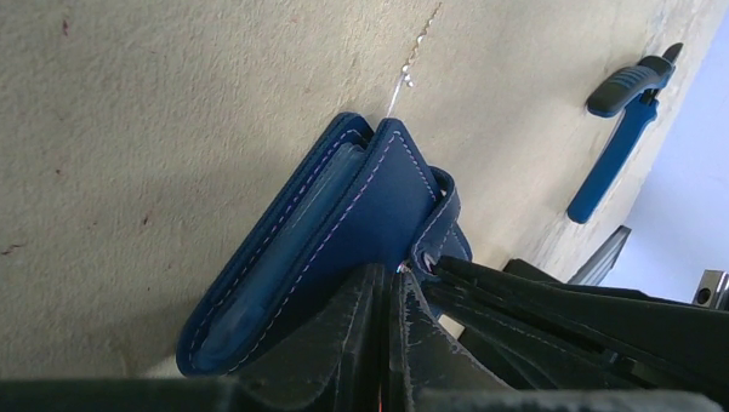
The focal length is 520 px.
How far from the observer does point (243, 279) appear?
128 mm

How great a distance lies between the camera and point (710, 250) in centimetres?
69.3

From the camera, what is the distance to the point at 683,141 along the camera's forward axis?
26.83 inches

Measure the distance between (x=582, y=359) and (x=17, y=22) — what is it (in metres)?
0.136

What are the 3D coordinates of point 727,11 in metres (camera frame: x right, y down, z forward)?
(0.458, -0.246, 0.611)

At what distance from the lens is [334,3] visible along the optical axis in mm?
113

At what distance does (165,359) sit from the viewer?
0.417ft

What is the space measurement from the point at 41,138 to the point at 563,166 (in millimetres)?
297

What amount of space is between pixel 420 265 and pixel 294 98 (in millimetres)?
72

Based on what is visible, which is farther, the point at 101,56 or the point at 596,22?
the point at 596,22

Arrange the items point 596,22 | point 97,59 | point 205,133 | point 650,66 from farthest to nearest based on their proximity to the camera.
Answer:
point 650,66 > point 596,22 > point 205,133 > point 97,59

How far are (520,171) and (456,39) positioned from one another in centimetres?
12.2

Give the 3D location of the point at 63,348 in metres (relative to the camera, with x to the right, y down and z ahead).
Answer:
(-0.057, 0.027, 0.104)

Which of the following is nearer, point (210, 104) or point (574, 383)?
point (210, 104)

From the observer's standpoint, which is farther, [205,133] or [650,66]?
[650,66]

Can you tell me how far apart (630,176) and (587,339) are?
0.512 m

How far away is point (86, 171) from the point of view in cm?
9.0

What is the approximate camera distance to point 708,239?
0.690 meters

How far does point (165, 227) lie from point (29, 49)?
42 mm

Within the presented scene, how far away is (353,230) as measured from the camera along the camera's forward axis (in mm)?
137

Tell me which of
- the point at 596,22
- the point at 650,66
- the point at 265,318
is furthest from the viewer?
the point at 650,66

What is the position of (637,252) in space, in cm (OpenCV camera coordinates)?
(41.7, 7.2, 76.5)

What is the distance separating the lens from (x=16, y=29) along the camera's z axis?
73mm
